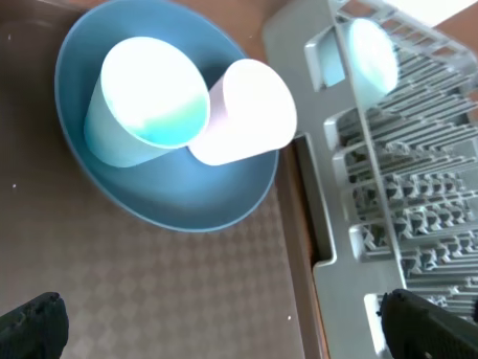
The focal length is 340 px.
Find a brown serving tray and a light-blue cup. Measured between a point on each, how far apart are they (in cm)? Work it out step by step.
Brown serving tray: at (190, 304), depth ≈ 29.3 cm
Light-blue cup: at (149, 111), depth ≈ 27.8 cm
Offset across the image ≈ 16.6 cm
Depth offset = 29.3 - 27.8 = 1.5 cm
Distance = √(offset across the image² + depth offset²) = √(16.6² + 1.5²) = 16.7 cm
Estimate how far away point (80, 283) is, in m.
0.25
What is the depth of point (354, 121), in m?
0.35
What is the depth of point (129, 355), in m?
0.25
